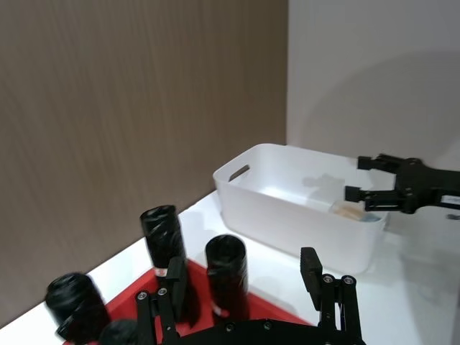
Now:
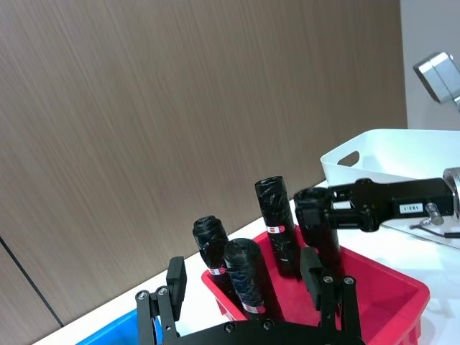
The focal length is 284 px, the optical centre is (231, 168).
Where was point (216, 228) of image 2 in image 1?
[85, 291]
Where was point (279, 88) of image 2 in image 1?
[170, 88]
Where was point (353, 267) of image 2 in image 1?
[253, 312]
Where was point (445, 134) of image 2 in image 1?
[325, 156]
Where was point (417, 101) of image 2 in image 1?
[296, 116]
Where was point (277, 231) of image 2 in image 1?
[166, 273]
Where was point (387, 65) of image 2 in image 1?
[274, 78]
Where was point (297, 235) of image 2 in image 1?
[189, 272]
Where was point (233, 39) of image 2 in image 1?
[116, 18]
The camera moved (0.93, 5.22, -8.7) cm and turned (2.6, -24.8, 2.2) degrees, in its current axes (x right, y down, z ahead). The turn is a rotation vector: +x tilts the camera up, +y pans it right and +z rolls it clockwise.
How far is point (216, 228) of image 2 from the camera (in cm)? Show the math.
In image 1: (85, 291)
Lens distortion: small
Without the rotation = (85, 291) rotated by (-2.6, 24.8, -2.2) degrees = (222, 295)
Disparity in y = 295 - 228 = 67 px
Pixels from centre = 295 - 168 = 127 px
Depth = (focal length * move down - pixels from centre * move ahead) / disparity = (284 * 5.22 - 127 * (-8.7)) / 67 = (1482.48 - (-1104.9)) / 67 = 2587.38 / 67 = 38.6 cm
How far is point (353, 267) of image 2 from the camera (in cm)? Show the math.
In image 1: (253, 312)
Lens distortion: small
Without the rotation = (253, 312) rotated by (-2.6, 24.8, -2.2) degrees = (400, 348)
Disparity in y = 348 - 267 = 81 px
Pixels from centre = 348 - 168 = 180 px
Depth = (focal length * move down - pixels from centre * move ahead) / disparity = (284 * 5.22 - 180 * (-8.7)) / 81 = (1482.48 - (-1566)) / 81 = 3048.48 / 81 = 37.6 cm
